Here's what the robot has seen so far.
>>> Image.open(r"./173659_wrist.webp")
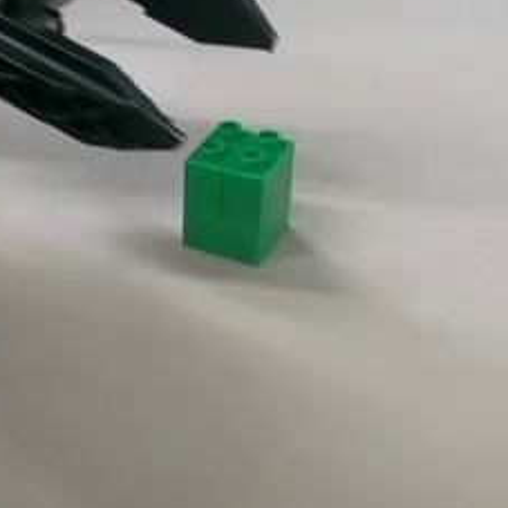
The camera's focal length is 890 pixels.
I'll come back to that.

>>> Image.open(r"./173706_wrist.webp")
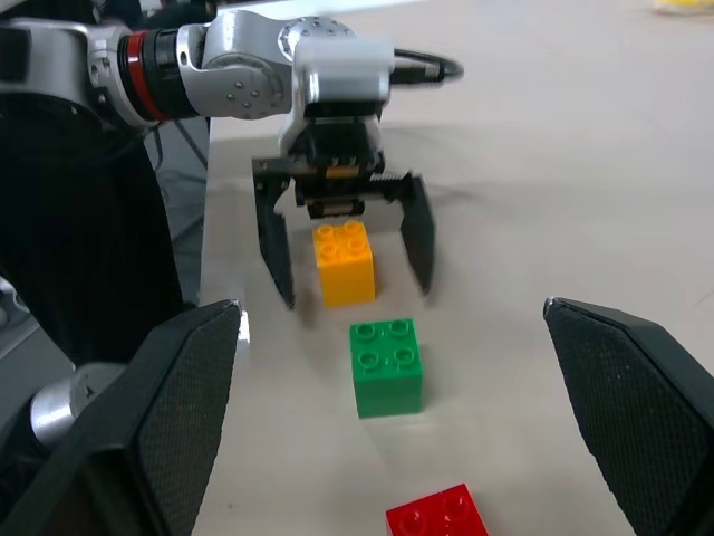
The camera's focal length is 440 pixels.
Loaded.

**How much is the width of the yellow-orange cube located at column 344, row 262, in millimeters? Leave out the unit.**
30

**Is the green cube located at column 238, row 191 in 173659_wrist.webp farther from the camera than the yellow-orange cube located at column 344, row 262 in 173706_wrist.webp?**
Yes

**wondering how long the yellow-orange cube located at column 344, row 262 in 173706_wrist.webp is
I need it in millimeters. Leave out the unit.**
47

